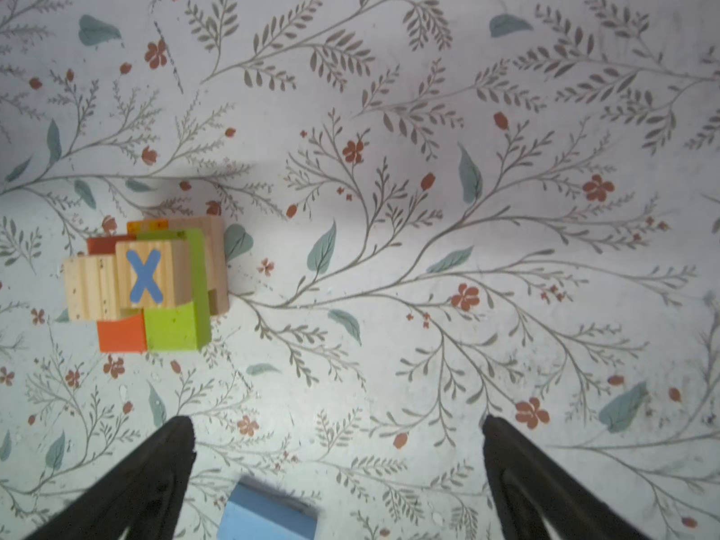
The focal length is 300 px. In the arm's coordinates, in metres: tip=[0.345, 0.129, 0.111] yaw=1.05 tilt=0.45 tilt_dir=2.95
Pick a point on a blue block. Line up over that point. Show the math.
Blue block: pixel (256, 516)
Where the gripper would land: (360, 342)
Gap right in the image ≈ -0.067 m
Gap up in the image ≈ -0.105 m
Image right, in the arm's axes = (cos(yaw), sin(yaw)) = (cos(1.05), sin(1.05)) = (0.498, 0.867)
Image up, in the arm's axes = (-sin(yaw), cos(yaw)) = (-0.867, 0.498)
Move = gap right × image right + gap up × image up = -0.067 × (0.498, 0.867) + (-0.105) × (-0.867, 0.498) = (0.058, -0.110) m
Target = tip + move = (0.345, 0.129) + (0.058, -0.110) = (0.403, 0.019) m
Length of the move = √(0.058² + (-0.110)²) = 0.124 m
Lined up before moving (within 0.02 m)? 0.124 ≥ 0.02, so no
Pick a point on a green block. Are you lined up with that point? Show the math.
Green block: pixel (178, 327)
Where the gripper would land: (360, 342)
Gap right in the image ≈ -0.092 m
Gap up in the image ≈ 0.018 m
Image right, in the arm's axes = (cos(yaw), sin(yaw)) = (cos(1.05), sin(1.05)) = (0.498, 0.867)
Image up, in the arm's axes = (-sin(yaw), cos(yaw)) = (-0.867, 0.498)
Move = gap right × image right + gap up × image up = -0.092 × (0.498, 0.867) + 0.018 × (-0.867, 0.498) = (-0.061, -0.071) m
Target = tip + move = (0.345, 0.129) + (-0.061, -0.071) = (0.284, 0.058) m
Length of the move = √((-0.061)² + (-0.071)²) = 0.094 m
Lined up (within 0.02 m)? 0.094 ≥ 0.02, so no
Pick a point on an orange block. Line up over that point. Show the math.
Orange block: pixel (121, 334)
Where the gripper would land: (360, 342)
Gap right in the image ≈ -0.125 m
Gap up in the image ≈ 0.013 m
Image right, in the arm's axes = (cos(yaw), sin(yaw)) = (cos(1.05), sin(1.05)) = (0.498, 0.867)
Image up, in the arm's axes = (-sin(yaw), cos(yaw)) = (-0.867, 0.498)
Move = gap right × image right + gap up × image up = -0.125 × (0.498, 0.867) + 0.013 × (-0.867, 0.498) = (-0.074, -0.102) m
Target = tip + move = (0.345, 0.129) + (-0.074, -0.102) = (0.271, 0.027) m
Length of the move = √((-0.074)² + (-0.102)²) = 0.126 m
Lined up before moving (within 0.02 m)? 0.126 ≥ 0.02, so no
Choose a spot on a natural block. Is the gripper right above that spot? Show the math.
Natural block: pixel (154, 274)
Where the gripper would land: (360, 342)
Gap right in the image ≈ -0.091 m
Gap up in the image ≈ 0.045 m
Image right, in the arm's axes = (cos(yaw), sin(yaw)) = (cos(1.05), sin(1.05)) = (0.498, 0.867)
Image up, in the arm's axes = (-sin(yaw), cos(yaw)) = (-0.867, 0.498)
Move = gap right × image right + gap up × image up = -0.091 × (0.498, 0.867) + 0.045 × (-0.867, 0.498) = (-0.084, -0.056) m
Target = tip + move = (0.345, 0.129) + (-0.084, -0.056) = (0.261, 0.073) m
Length of the move = √((-0.084)² + (-0.056)²) = 0.101 m
Lined up (within 0.02 m)? 0.101 ≥ 0.02, so no
